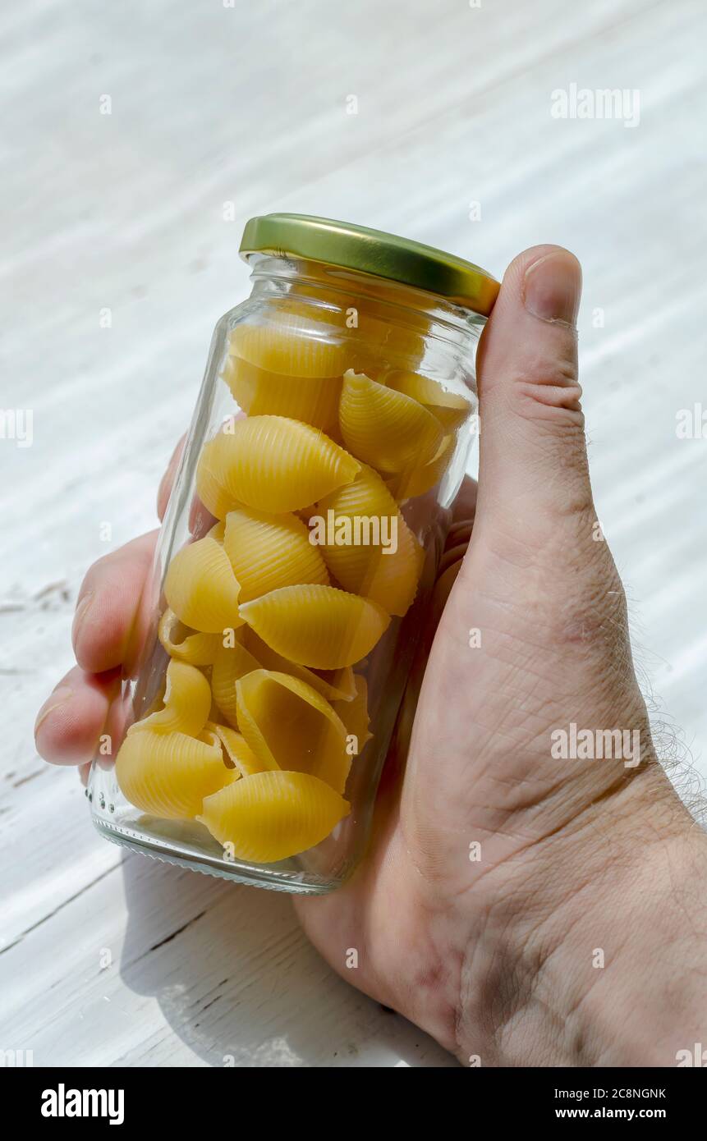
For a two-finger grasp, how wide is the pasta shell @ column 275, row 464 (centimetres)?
Approx. 2.1 centimeters.
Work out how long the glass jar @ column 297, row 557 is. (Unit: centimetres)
Approx. 14.6 centimeters.
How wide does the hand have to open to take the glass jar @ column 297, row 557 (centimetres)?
Approx. 6.1 centimeters.
